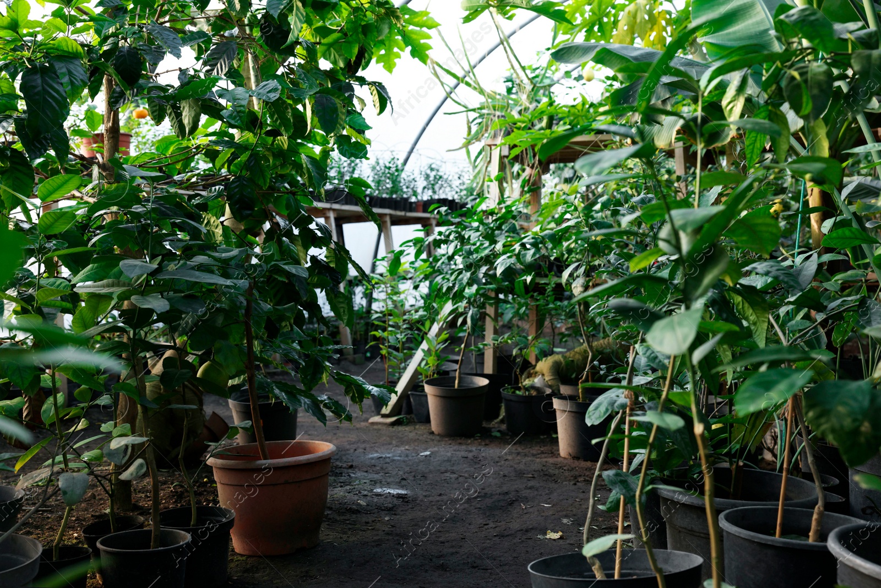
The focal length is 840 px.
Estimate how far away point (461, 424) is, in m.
4.49
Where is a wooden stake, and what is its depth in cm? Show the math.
Pixel: (785, 467)
Edges: (778, 537), (794, 396)
Apparent span = √((794 - 778)² + (537 - 396)²) = 142 px
Physical span ≈ 32.1 cm
Depth = focal length × physical span / apparent span = 840 × 32.1 / 142 = 189.9 cm
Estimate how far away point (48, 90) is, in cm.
190.3
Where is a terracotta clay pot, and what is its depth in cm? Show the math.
Pixel: (275, 495)
Edges: (244, 555), (302, 441)
Apparent span = √((302 - 244)² + (555 - 441)²) = 128 px
Physical span ≈ 39.5 cm
Depth = focal length × physical span / apparent span = 840 × 39.5 / 128 = 259.2 cm
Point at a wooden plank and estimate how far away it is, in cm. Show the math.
Pixel: (414, 367)
Edges: (387, 415), (449, 303)
Apparent span = √((449 - 387)² + (415 - 303)²) = 128 px
Physical span ≈ 74.5 cm
Depth = focal length × physical span / apparent span = 840 × 74.5 / 128 = 488.9 cm
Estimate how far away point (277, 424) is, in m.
3.83
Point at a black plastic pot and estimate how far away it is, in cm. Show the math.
Pixel: (695, 511)
Edges: (667, 526), (804, 480)
Apparent span = √((804 - 667)² + (526 - 480)²) = 145 px
Physical span ≈ 37.8 cm
Depth = focal length × physical span / apparent span = 840 × 37.8 / 145 = 219.0 cm
